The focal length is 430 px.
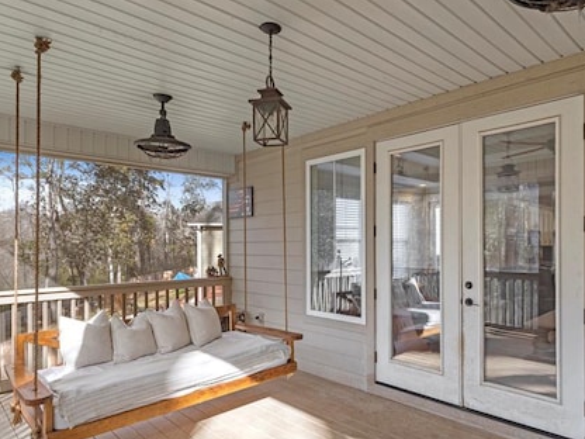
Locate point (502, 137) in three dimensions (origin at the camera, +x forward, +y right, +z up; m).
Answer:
(3.24, 1.66, 0.65)

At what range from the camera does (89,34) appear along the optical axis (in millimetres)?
2698

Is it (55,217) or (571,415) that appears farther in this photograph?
(55,217)

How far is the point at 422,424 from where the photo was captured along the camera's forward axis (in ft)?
10.9

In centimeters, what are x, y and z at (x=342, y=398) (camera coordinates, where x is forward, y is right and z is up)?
(397, 48, -169)

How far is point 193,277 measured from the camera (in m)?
5.82

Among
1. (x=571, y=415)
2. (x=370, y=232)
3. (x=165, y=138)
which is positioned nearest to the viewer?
(x=571, y=415)

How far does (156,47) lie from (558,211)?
2.95 metres

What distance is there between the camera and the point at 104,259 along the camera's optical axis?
201 inches

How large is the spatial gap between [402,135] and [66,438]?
341cm

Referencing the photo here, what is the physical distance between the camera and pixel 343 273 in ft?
14.8

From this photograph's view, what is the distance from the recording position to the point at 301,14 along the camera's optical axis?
94.7 inches

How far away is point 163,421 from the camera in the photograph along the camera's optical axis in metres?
3.66

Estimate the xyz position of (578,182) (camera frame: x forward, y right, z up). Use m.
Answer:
(2.78, 1.96, 0.26)

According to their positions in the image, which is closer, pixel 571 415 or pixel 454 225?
pixel 571 415

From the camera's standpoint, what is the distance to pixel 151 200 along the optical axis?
5.56 meters

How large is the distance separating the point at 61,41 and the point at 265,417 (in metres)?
3.14

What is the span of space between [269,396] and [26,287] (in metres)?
2.78

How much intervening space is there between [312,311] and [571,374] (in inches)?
105

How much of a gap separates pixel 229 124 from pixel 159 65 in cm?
157

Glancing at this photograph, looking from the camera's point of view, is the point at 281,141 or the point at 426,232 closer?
the point at 281,141

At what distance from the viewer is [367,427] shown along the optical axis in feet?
10.9

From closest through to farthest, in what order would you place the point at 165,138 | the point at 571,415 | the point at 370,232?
the point at 571,415 < the point at 165,138 < the point at 370,232
